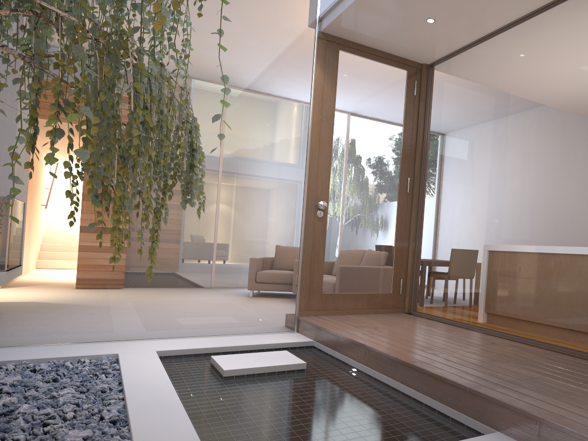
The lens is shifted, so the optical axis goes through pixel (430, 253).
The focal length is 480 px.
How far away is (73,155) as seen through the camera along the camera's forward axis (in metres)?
3.24

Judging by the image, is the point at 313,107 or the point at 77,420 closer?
the point at 77,420

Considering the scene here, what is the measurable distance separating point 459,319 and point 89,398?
264 cm

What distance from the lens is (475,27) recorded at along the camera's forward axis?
12.9ft

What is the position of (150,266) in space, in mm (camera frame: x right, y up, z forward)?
(-1032, -48, 1783)

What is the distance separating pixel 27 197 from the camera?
10.2 ft

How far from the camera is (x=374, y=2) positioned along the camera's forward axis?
362 cm

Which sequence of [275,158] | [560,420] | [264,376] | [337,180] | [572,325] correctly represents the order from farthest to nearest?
[337,180], [275,158], [572,325], [264,376], [560,420]

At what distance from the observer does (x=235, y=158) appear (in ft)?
12.5

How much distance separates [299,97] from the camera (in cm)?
409

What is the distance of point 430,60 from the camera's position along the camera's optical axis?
4.65 meters

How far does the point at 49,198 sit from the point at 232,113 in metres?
1.34

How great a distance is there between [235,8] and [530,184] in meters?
2.69

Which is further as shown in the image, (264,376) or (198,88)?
(198,88)

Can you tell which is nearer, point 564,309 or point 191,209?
point 564,309

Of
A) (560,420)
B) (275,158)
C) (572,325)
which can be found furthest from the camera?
(275,158)

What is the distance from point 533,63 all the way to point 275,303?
2.78m

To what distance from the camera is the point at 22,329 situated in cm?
313

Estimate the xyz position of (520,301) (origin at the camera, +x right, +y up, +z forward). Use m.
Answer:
(0.68, -0.36, 3.57)

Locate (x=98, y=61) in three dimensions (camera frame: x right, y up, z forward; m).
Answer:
(-0.94, 0.54, 1.35)

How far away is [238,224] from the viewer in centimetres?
386

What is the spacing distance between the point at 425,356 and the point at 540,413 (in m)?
1.03

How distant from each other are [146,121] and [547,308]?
2680 millimetres
